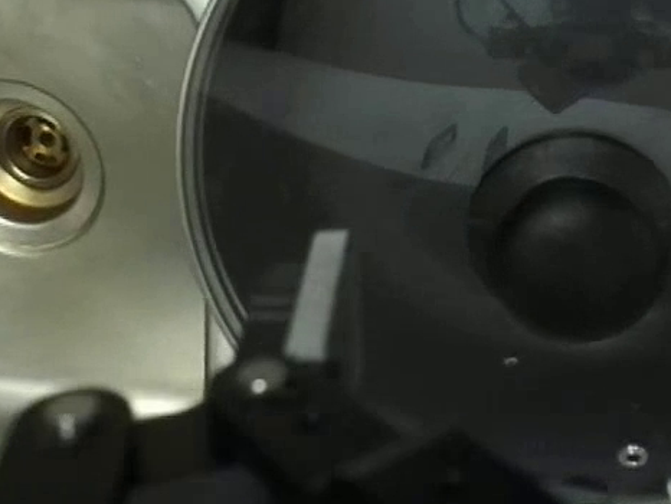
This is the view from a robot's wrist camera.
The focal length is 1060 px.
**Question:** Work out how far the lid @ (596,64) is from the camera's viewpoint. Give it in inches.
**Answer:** 11.8 inches.

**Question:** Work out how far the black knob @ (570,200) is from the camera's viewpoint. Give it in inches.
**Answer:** 10.9 inches.

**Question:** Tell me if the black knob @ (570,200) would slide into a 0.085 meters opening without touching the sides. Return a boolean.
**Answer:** True

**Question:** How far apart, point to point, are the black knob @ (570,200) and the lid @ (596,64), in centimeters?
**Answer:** 4.4 centimeters.

